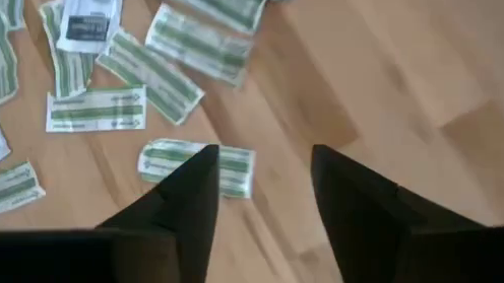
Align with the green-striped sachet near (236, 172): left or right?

left

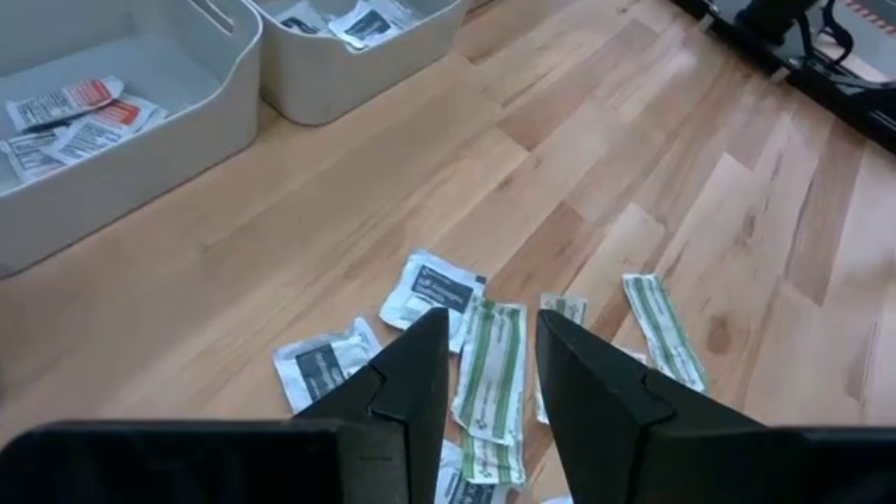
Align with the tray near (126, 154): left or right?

left

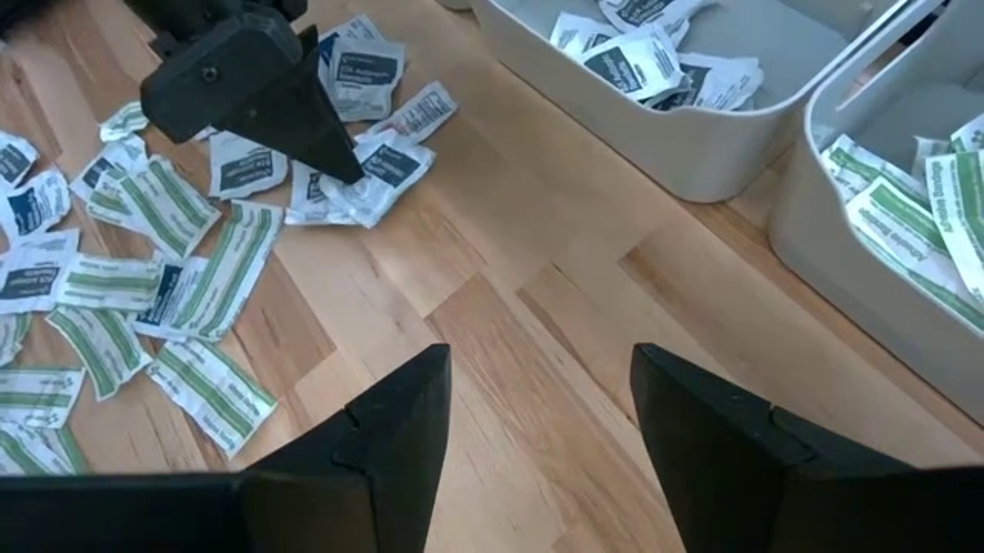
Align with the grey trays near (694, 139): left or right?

right

